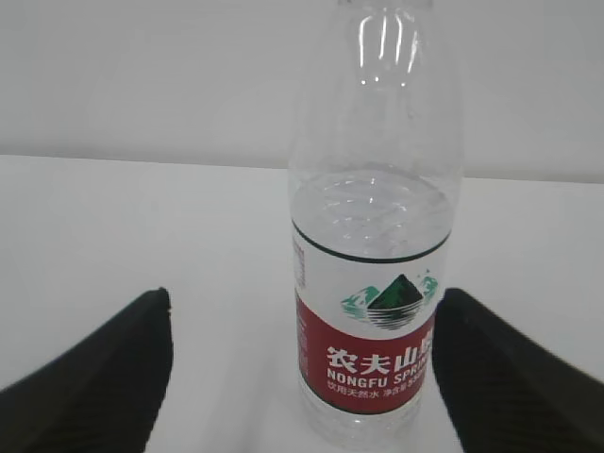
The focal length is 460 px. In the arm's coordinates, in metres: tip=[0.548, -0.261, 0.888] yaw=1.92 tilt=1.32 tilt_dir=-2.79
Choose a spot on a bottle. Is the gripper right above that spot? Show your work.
Bottle: pixel (380, 277)
Spot straight below the gripper: below the image
Gap right in the image ≈ 0.029 m
Gap up in the image ≈ 0.030 m
Image right, in the arm's axes = (cos(yaw), sin(yaw)) = (cos(1.92), sin(1.92)) = (-0.342, 0.940)
Image up, in the arm's axes = (-sin(yaw), cos(yaw)) = (-0.940, -0.342)
Move = gap right * image right + gap up * image up = 0.029 * (-0.342, 0.940) + 0.030 * (-0.940, -0.342) = (-0.038, 0.017) m
New position = tip + move = (0.548, -0.261) + (-0.038, 0.017) = (0.510, -0.244) m
Distance to move = sqrt((-0.038)^2 + 0.017^2) = 0.042 m
Lined up (within 0.02 m)? 0.042 >= 0.02, so no
